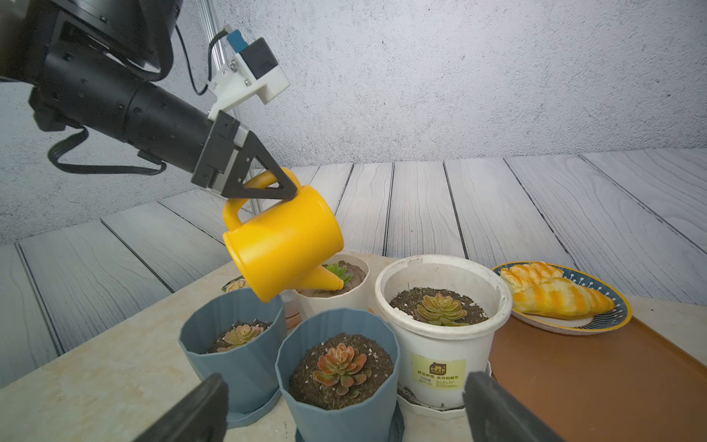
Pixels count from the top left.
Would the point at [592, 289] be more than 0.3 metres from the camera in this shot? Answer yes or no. yes
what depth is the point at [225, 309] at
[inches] 16 inches
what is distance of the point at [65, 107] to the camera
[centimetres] 19 centimetres
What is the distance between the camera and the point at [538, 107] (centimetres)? 50 centimetres
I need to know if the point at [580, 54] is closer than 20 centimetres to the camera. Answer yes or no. no
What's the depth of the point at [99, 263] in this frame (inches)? 23 inches
